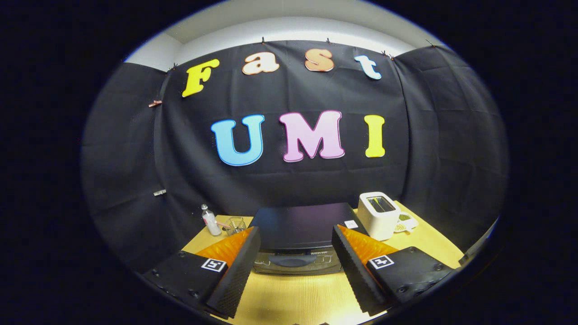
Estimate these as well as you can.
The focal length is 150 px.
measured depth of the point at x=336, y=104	77.7 centimetres
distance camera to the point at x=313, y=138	81.8 centimetres
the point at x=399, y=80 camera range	72.0 centimetres
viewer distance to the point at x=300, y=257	28.2 centimetres
